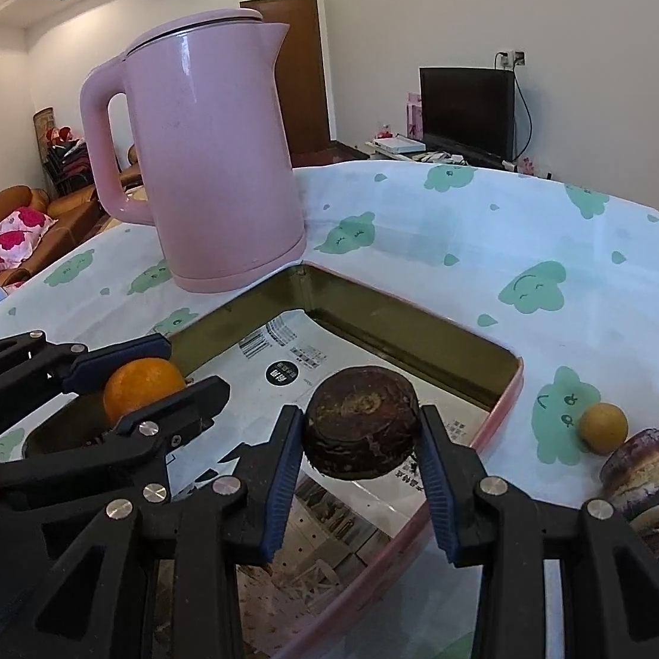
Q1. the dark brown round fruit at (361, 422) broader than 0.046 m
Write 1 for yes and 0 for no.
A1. 0

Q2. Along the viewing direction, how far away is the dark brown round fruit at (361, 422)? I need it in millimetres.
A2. Approx. 104 mm

